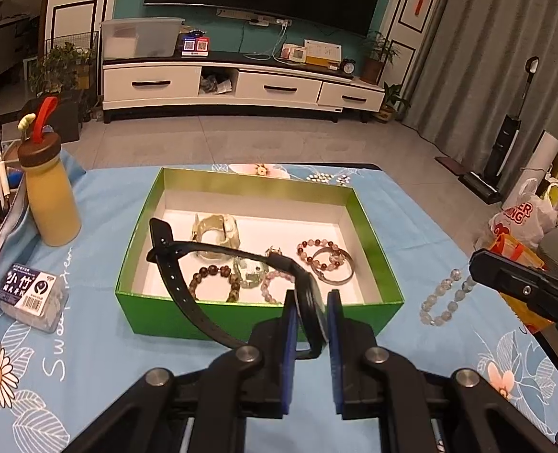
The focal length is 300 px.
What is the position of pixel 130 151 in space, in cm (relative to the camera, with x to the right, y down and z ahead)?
(-77.1, -37.7, 134.0)

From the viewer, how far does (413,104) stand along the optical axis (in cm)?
246.8

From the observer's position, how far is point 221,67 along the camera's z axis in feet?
5.43

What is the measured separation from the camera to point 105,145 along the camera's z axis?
1338 mm

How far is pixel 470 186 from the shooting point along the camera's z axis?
1801 mm

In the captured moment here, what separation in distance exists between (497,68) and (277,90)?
1746 mm

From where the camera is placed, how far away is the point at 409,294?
1.238 feet

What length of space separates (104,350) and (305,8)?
2.20 m

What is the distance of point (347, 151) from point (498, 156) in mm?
1117

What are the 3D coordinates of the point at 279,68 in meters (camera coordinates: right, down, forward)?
(-0.017, -1.009, 1.696)

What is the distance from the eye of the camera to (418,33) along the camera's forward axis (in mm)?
2047

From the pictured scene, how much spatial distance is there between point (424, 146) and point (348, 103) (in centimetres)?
80.2

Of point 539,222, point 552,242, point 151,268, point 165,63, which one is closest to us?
point 151,268

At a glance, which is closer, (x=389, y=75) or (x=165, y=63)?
(x=165, y=63)

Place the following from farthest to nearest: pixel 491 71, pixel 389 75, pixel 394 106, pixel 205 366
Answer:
1. pixel 394 106
2. pixel 389 75
3. pixel 491 71
4. pixel 205 366

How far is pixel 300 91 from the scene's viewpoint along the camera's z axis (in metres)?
1.86

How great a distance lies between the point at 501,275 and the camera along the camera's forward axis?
135mm

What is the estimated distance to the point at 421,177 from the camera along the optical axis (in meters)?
1.76

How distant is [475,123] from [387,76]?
905 millimetres

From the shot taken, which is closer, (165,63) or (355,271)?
(355,271)

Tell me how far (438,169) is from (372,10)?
4.542 ft

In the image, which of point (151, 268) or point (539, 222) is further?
point (539, 222)

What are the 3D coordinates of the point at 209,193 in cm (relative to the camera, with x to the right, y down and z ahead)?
(-9.8, -4.6, 40.2)
